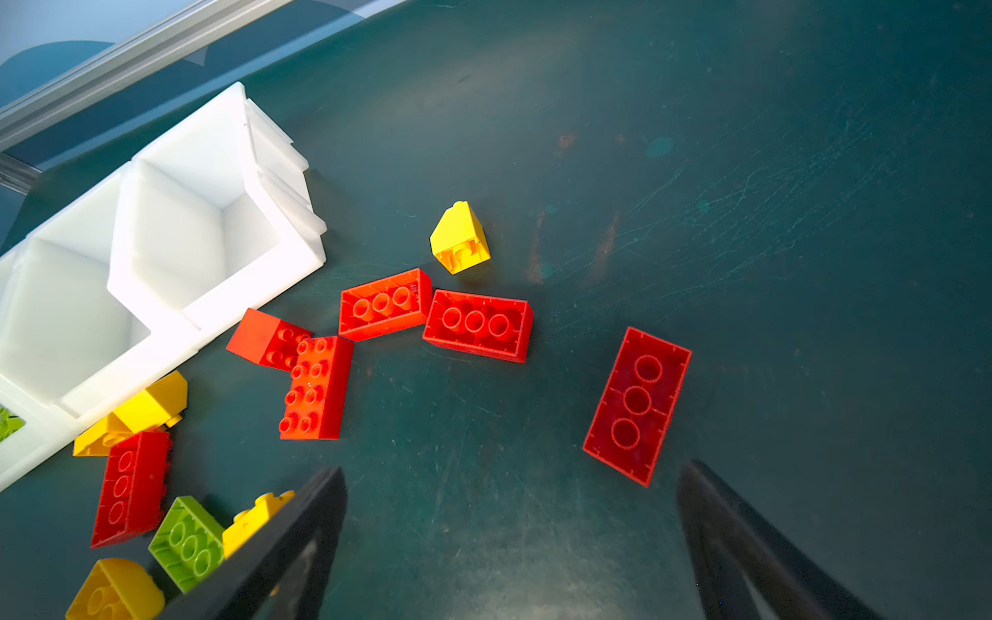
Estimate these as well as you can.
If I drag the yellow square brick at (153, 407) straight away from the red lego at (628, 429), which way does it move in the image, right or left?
left
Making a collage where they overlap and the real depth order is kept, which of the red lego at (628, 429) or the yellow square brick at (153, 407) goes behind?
the yellow square brick
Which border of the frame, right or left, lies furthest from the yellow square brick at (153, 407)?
right
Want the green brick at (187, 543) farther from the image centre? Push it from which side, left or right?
right
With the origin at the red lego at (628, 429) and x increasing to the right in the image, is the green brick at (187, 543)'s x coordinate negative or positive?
negative
